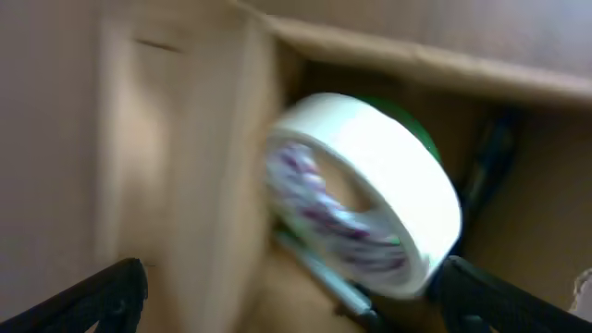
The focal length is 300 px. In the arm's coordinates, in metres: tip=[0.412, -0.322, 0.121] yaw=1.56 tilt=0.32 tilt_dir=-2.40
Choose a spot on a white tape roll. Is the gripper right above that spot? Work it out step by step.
White tape roll: at (331, 123)
Spot straight below the gripper: (335, 177)
Offset right in the picture ≈ 0.007 m
Offset up in the picture ≈ 0.045 m
Picture right, in the arm's axes = (cos(yaw), sin(yaw)) = (cos(1.56), sin(1.56)) = (0.011, 1.000)
Picture up, in the arm's axes = (-sin(yaw), cos(yaw)) = (-1.000, 0.011)
Move = offset right × picture right + offset up × picture up = 0.007 × (0.011, 1.000) + 0.045 × (-1.000, 0.011) = (-0.045, 0.007) m
New position = tip + move = (0.412, -0.322) + (-0.045, 0.007) = (0.367, -0.315) m
Distance to move = √((-0.045)² + 0.007²) = 0.046 m
Lined up (within 0.02 m)? 0.046 ≥ 0.02, so no
